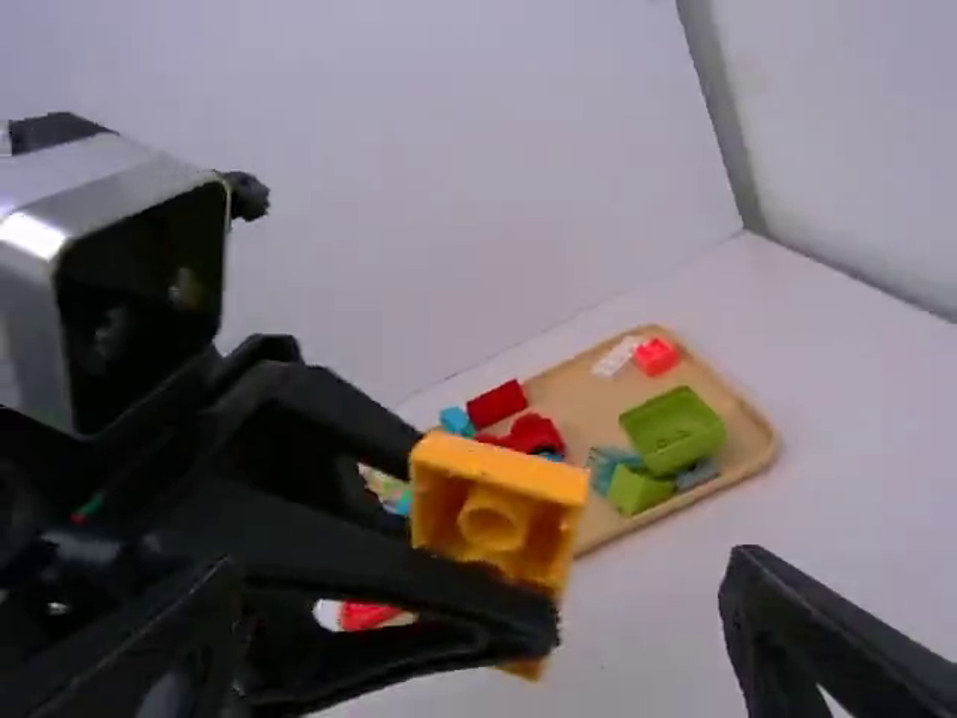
Figure out the distance from the fingertips to the block near (636, 492). Answer in cm. Answer: 35.7 centimetres
